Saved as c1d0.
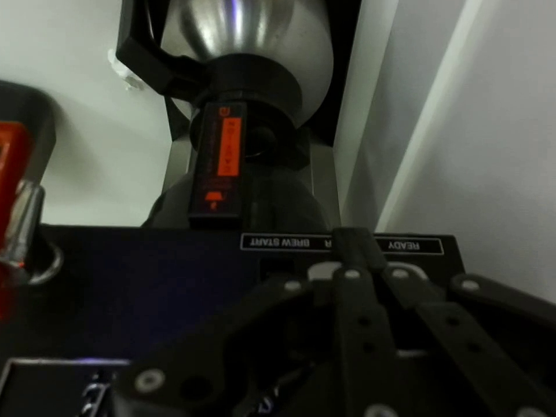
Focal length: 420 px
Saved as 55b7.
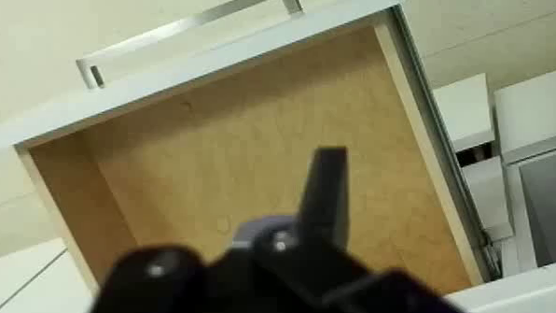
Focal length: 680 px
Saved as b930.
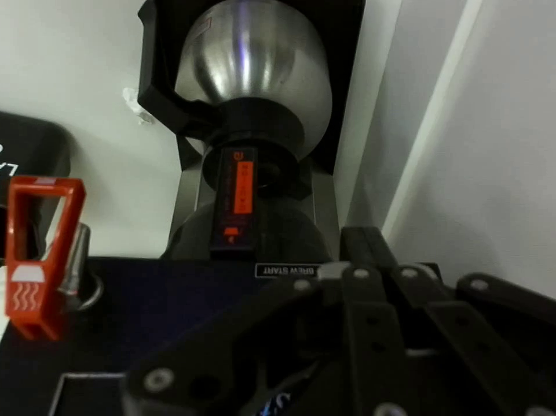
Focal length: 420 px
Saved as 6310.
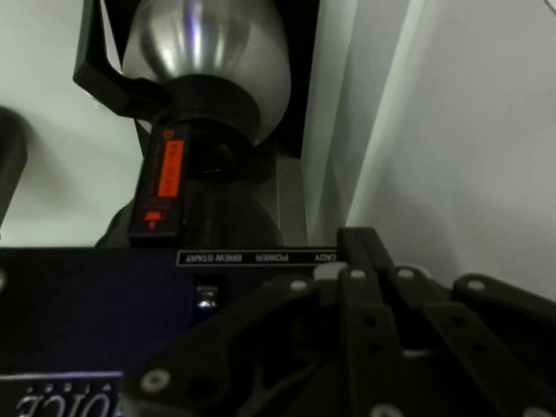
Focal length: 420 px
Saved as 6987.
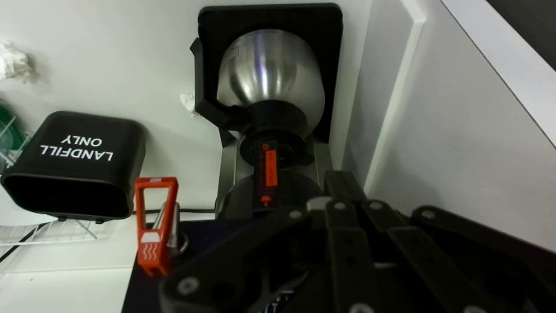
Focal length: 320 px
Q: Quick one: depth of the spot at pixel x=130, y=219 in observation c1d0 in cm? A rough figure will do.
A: 76
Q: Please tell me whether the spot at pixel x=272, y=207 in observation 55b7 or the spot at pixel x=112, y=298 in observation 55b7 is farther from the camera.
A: spot at pixel x=272, y=207 in observation 55b7
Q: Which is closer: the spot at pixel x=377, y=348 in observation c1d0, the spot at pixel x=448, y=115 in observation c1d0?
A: spot at pixel x=377, y=348 in observation c1d0
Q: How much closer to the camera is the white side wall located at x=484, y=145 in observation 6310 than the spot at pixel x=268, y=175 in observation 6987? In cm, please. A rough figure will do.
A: 4
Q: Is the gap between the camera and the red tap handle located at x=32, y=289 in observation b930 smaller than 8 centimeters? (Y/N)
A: N
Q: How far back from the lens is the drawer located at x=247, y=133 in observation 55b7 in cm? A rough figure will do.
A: 78
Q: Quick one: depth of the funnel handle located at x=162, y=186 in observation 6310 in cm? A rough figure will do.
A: 22
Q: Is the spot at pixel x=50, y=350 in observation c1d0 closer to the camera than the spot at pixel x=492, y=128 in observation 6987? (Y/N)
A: Y
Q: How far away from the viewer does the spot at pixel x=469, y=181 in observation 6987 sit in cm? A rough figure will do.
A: 29
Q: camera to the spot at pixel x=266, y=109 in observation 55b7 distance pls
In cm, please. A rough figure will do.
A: 76
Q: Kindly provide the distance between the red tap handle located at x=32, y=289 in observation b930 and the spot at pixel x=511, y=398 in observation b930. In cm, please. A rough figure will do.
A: 16
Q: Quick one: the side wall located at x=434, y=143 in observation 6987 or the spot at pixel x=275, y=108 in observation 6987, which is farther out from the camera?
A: spot at pixel x=275, y=108 in observation 6987
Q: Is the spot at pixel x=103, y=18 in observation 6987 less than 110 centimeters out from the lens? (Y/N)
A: Y
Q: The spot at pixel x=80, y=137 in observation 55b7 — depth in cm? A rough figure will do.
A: 83
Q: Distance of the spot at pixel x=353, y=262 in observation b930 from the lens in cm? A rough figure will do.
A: 14
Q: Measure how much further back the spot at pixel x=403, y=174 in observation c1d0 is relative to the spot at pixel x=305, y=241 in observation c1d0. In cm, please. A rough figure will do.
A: 26
